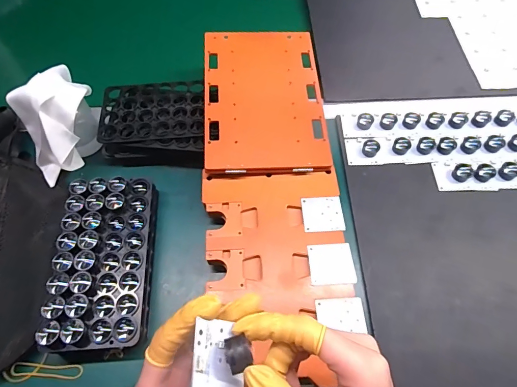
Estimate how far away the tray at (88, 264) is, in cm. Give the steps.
Opposite edges: (103, 177), (86, 351)
Physical size ≈ 20.1 cm
Apparent size = √((103 - 86)² + (351 - 177)²) = 175 px
Focal length ≈ 340 px
Depth = focal length × physical size / apparent size = 340 × 20.1 / 175 = 39.1 cm
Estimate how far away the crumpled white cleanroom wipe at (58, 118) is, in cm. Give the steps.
Opposite edges: (36, 73), (82, 166)
Physical size ≈ 13.6 cm
Apparent size = √((82 - 36)² + (166 - 73)²) = 104 px
Depth = focal length × physical size / apparent size = 340 × 13.6 / 104 = 44.5 cm
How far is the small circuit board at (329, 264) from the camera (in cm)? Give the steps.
Opposite edges: (308, 264), (354, 264)
Physical size ≈ 5.0 cm
Apparent size = 354 - 308 = 46 px
Depth = focal length × physical size / apparent size = 340 × 5.0 / 46 = 37.0 cm
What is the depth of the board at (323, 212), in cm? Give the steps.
Opposite edges: (302, 214), (343, 214)
Physical size ≈ 4.9 cm
Apparent size = 343 - 302 = 41 px
Depth = focal length × physical size / apparent size = 340 × 4.9 / 41 = 40.6 cm
